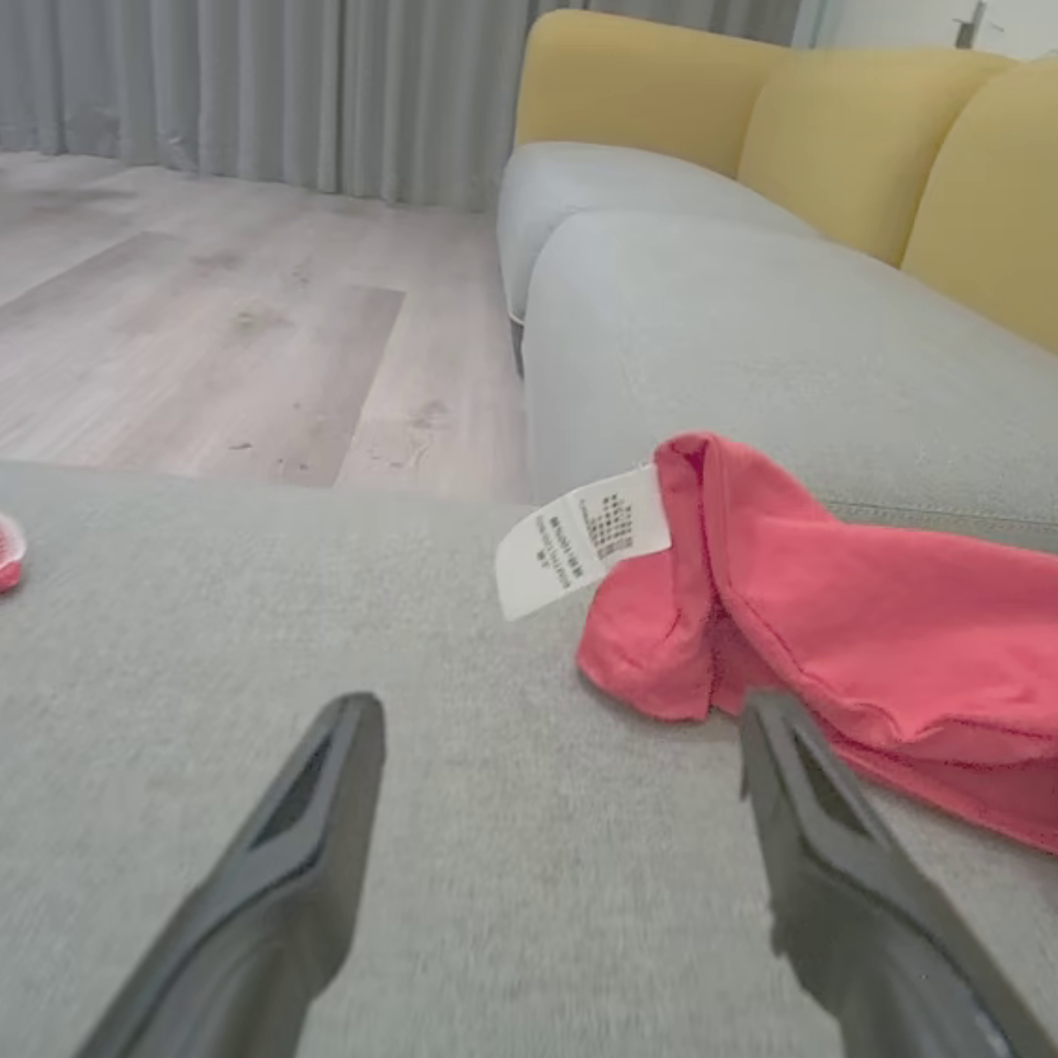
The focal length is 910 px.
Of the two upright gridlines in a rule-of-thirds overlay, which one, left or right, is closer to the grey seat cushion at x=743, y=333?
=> right
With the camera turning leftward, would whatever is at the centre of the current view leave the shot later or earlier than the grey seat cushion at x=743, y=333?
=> later
